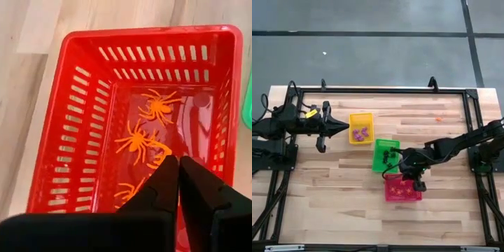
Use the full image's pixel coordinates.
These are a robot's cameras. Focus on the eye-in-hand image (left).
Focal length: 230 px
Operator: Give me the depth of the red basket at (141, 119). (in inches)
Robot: Roughly 7.2 inches
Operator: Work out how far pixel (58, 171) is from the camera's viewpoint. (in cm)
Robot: Roughly 16.1 centimetres
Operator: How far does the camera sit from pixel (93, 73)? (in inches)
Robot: Roughly 7.0 inches
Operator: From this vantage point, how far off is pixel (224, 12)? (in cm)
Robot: Roughly 17.6 centimetres
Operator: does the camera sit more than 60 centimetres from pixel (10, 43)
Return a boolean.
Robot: False
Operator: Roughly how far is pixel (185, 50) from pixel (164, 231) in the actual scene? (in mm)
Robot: Roughly 130 millimetres
